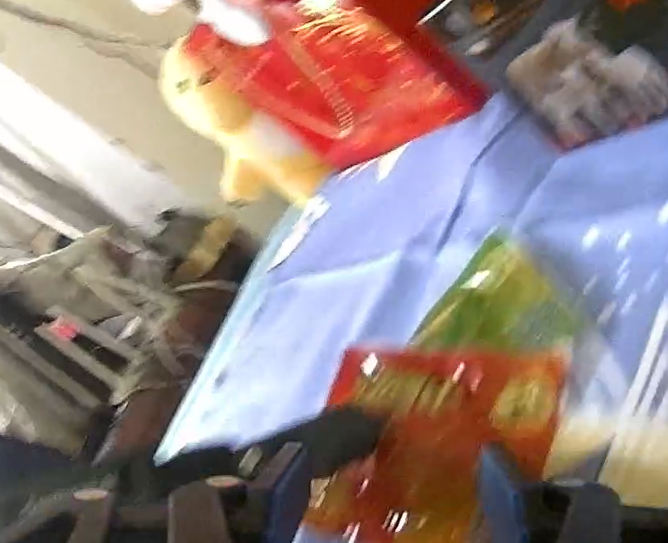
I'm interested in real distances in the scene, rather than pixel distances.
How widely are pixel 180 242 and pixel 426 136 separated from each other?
1.630 ft

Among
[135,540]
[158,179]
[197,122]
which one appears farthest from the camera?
[158,179]

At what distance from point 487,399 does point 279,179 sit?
464mm

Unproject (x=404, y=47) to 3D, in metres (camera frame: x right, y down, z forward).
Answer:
(0.042, -0.142, 0.361)

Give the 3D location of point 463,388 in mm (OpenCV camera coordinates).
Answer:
(39, 35, 177)

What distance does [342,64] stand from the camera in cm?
40.6

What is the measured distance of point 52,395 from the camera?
849mm

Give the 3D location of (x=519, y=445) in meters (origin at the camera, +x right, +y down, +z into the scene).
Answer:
(0.050, 0.047, 0.153)

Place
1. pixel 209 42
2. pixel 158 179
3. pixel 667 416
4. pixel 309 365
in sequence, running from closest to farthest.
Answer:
pixel 667 416 < pixel 309 365 < pixel 209 42 < pixel 158 179

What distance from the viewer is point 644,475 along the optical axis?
0.382 ft

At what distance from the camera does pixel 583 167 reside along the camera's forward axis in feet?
0.70

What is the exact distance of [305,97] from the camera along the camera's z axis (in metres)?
0.47

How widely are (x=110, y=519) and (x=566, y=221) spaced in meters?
0.18

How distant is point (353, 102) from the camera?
1.443 ft

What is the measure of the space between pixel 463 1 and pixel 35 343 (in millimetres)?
806

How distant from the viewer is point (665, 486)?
110 millimetres

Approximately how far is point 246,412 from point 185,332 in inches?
16.93

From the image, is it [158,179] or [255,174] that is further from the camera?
[158,179]

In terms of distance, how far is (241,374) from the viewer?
1.519ft

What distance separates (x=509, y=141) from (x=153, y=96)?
0.62 m

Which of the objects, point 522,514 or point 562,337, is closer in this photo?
point 522,514

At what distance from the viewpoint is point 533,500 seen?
88mm
